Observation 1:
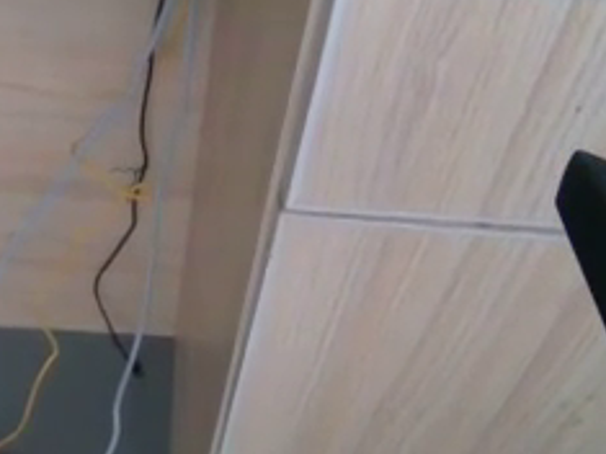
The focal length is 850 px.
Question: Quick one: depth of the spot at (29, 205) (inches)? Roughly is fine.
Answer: about 43in

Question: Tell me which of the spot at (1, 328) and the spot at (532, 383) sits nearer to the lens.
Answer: the spot at (532, 383)

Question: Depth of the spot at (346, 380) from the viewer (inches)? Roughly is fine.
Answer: about 22in

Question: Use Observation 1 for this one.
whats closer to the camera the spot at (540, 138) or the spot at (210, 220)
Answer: the spot at (540, 138)

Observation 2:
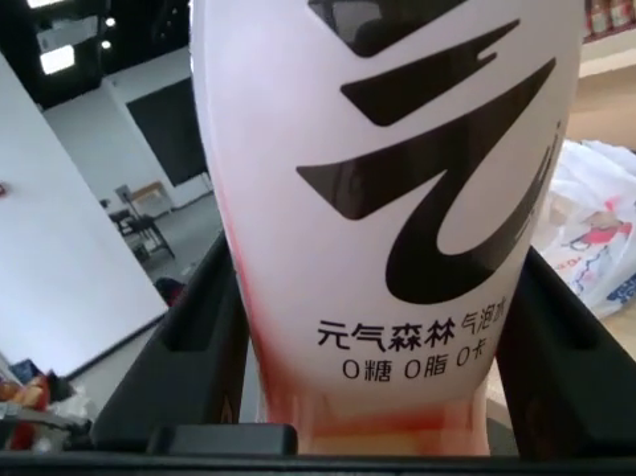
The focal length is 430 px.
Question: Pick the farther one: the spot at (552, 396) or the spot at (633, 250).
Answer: the spot at (633, 250)

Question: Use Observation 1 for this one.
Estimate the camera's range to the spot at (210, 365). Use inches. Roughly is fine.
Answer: about 26in

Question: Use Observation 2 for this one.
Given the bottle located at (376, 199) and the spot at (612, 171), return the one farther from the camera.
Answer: the spot at (612, 171)

